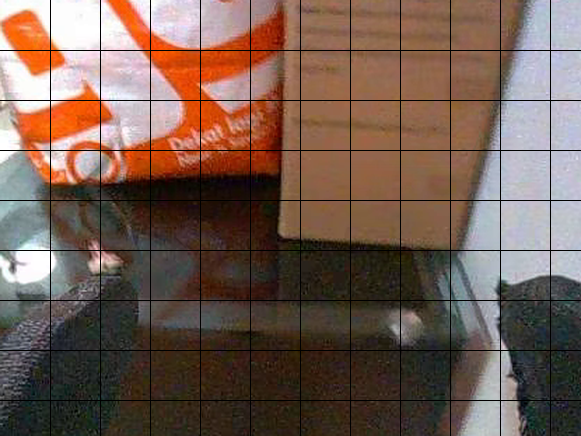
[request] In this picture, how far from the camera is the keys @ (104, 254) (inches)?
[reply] 20.5 inches
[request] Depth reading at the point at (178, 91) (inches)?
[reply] 22.1 inches
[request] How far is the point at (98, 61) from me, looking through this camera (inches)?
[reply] 21.5 inches
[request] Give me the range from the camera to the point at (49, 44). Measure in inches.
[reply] 21.5 inches
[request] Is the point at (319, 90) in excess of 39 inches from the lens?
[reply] No
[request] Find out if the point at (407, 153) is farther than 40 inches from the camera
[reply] No
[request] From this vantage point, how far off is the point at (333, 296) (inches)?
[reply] 19.0 inches
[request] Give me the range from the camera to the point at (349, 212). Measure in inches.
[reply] 20.9 inches
